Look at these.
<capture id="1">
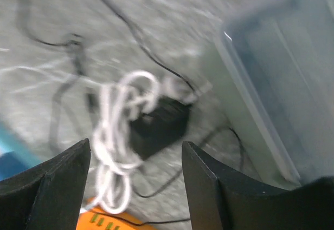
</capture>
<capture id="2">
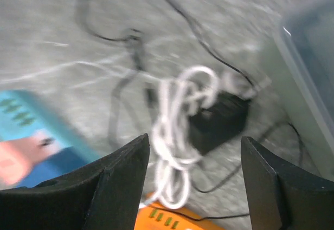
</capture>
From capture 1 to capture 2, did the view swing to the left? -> Yes
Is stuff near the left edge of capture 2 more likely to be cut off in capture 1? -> Yes
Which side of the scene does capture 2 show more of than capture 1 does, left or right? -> Left
